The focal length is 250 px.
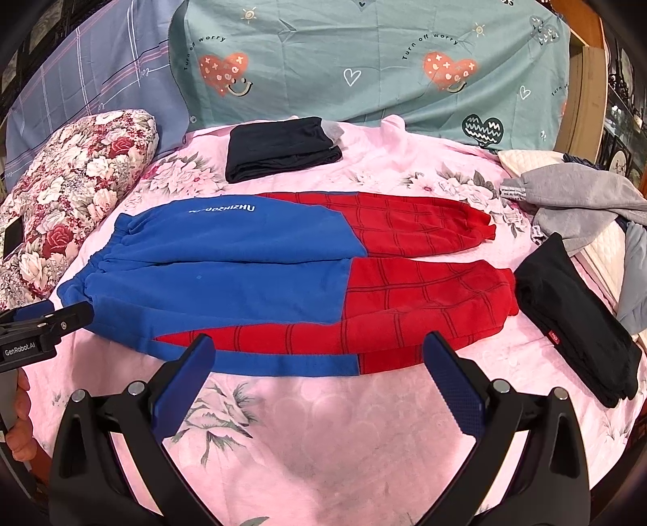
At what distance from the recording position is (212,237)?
308mm

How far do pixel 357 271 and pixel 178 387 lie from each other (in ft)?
0.76

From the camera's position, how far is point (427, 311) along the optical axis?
21.0cm

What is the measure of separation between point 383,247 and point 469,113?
1.923 ft

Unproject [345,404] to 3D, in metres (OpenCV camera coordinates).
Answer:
(0.020, 0.117, 0.182)

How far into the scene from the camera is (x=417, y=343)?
193 mm

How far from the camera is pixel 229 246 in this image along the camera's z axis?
29.5 cm

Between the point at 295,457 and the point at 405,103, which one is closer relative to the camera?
the point at 295,457

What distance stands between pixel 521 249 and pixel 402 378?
0.33 m

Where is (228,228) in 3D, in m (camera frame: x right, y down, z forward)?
(-0.129, -0.049, 0.328)

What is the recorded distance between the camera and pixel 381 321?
0.21 metres

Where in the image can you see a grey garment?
[582, 202]

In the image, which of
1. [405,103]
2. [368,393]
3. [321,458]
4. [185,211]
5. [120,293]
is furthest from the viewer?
[405,103]

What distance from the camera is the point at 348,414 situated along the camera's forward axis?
175 mm

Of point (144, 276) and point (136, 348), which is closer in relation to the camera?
point (136, 348)

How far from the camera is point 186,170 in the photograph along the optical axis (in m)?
0.47

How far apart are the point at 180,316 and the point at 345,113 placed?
0.59 m

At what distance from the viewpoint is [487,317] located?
189mm

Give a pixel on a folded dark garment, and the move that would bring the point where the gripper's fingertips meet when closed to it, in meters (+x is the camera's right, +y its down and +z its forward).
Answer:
(279, 148), offset (-0.079, -0.254, 0.301)
